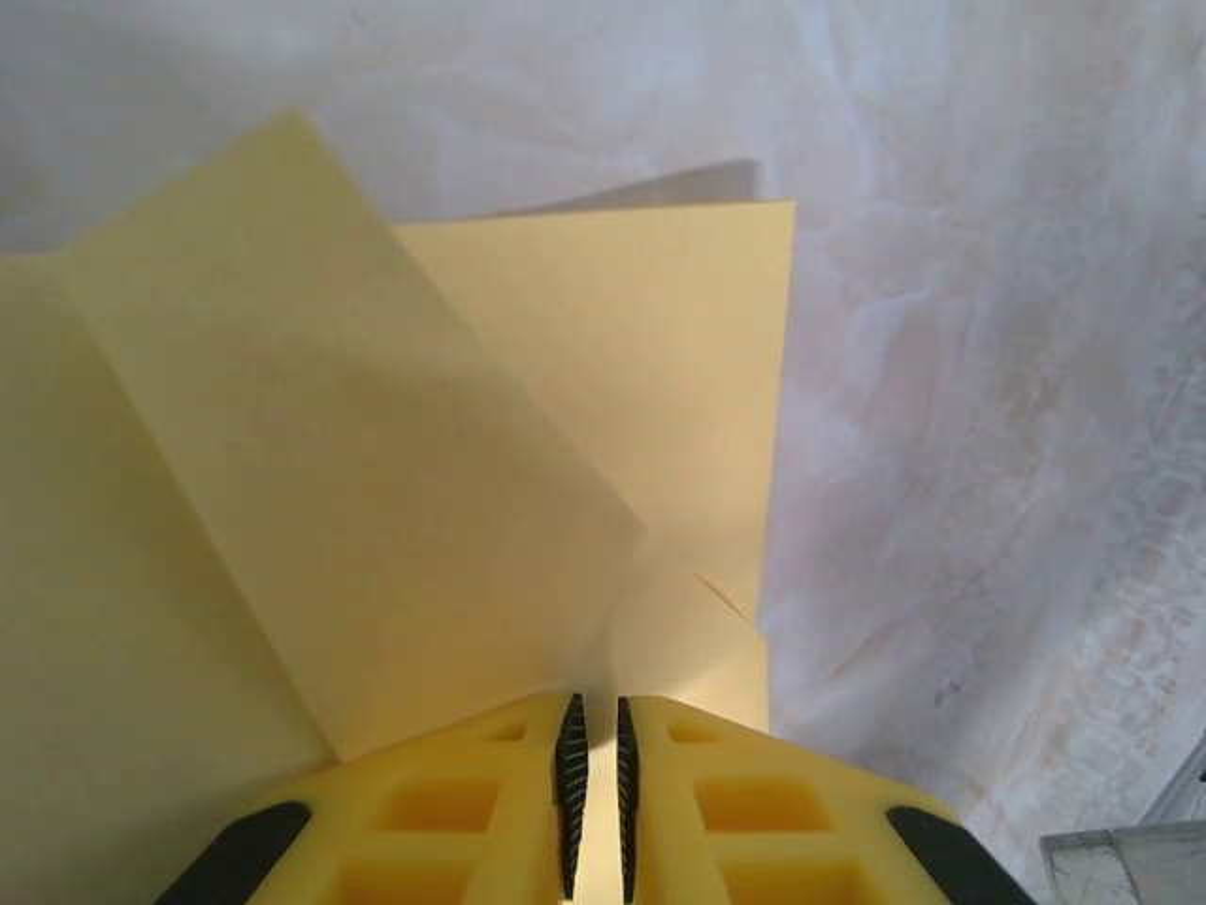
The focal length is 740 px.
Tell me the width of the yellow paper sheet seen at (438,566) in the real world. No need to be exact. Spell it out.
three centimetres
